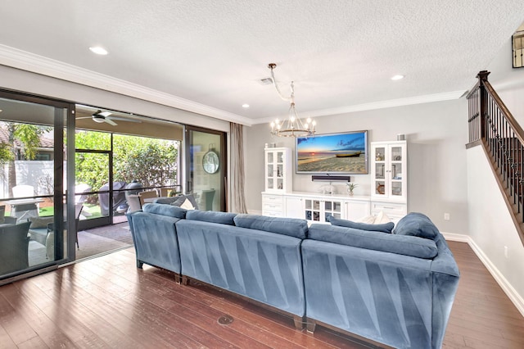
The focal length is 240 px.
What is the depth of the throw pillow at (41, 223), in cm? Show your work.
Edges: (29, 220), (53, 220)
Real span ≈ 32.1 cm
Span in pixels = 53 - 29 = 24 px
Depth = focal length · real span / span in pixels = 240 · 32.1 / 24 = 321.0 cm
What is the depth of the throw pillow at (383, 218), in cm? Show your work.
Edges: (374, 221), (391, 221)
Real span ≈ 16.4 cm
Span in pixels = 391 - 374 = 17 px
Depth = focal length · real span / span in pixels = 240 · 16.4 / 17 = 231.5 cm
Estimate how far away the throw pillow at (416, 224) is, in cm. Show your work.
Edges: (395, 225), (439, 232)
Real span ≈ 33.7 cm
Span in pixels = √((439 - 395)² + (232 - 225)²) = 45 px
Depth = focal length · real span / span in pixels = 240 · 33.7 / 45 = 179.7 cm
